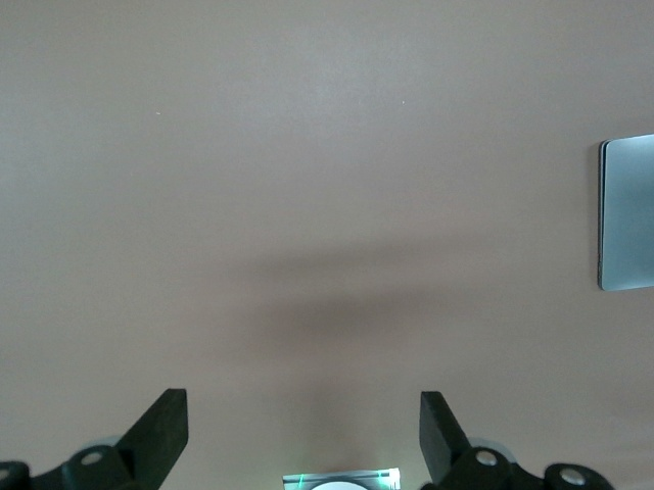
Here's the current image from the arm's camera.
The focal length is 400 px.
Prompt: Which is further off, the point at (533, 42) or the point at (497, 293)?
Response: the point at (497, 293)

Prompt: Depth to the laptop at (626, 214), please.
Response: 53.3 cm

Prompt: Looking at this photo, what's the depth of the point at (516, 216)?
Response: 54.5 cm

Prompt: The point at (425, 226) — depth?
Response: 55.2 cm

Prompt: In this picture, how far from the camera is the point at (267, 173)?
Response: 54.4 cm

